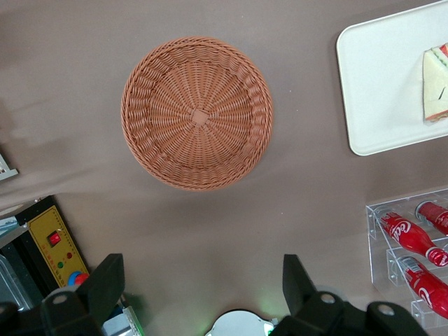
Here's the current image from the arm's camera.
[INFO] the sandwich at pixel (435, 84) ↔ the basket at pixel (197, 114) distance (cm): 47
[INFO] the tray at pixel (378, 91) ↔ the spot at (435, 124) distance (cm): 15
[INFO] the spot at (333, 254) ↔ the spot at (199, 135) distance (cm): 44
[INFO] the spot at (366, 15) ↔ the spot at (59, 132) distance (cm): 67
[INFO] the spot at (156, 61) ↔ the spot at (273, 156) distance (cm): 31
[INFO] depth to the tray at pixel (378, 91) (cm): 56
